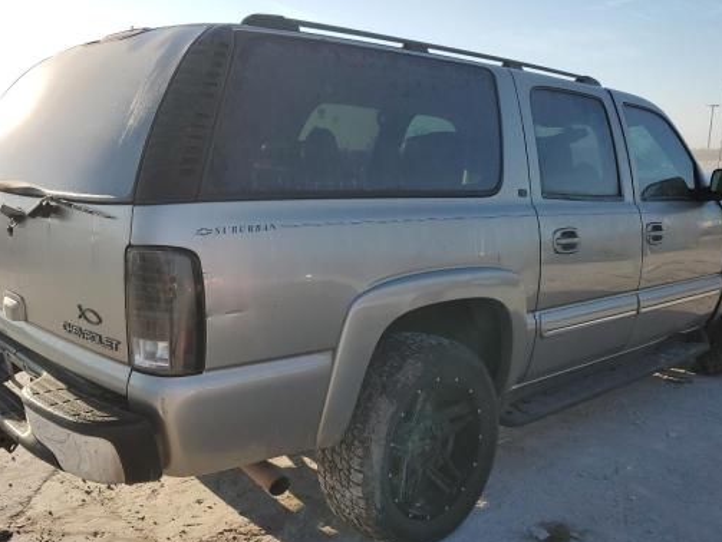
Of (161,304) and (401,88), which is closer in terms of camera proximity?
(161,304)

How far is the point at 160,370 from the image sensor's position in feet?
6.51

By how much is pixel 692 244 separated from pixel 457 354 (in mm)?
2365

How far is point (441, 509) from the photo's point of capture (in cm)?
281

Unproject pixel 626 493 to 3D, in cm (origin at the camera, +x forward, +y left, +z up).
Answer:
(326, -130, -110)

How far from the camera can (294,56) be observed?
2.37 meters

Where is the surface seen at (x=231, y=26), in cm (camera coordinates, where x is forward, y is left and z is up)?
(226, 44, 82)

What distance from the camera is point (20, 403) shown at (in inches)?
99.3

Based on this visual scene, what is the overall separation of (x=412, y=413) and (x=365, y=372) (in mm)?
347

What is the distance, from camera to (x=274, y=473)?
237cm

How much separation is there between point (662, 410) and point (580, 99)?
2.14 m

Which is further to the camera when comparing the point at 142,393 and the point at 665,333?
the point at 665,333

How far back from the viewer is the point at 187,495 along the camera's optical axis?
317cm

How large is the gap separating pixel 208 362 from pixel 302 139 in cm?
85

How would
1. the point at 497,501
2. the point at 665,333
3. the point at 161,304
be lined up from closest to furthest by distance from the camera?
1. the point at 161,304
2. the point at 497,501
3. the point at 665,333

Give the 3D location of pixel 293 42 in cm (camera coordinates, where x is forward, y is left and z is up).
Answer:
(239, 24, 81)

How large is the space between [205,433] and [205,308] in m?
0.40

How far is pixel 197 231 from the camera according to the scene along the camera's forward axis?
197cm

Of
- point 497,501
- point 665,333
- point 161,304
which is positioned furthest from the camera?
point 665,333

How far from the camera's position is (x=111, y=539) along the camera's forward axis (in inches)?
109

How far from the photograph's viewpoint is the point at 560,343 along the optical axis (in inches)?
134

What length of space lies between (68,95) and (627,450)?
11.0 feet
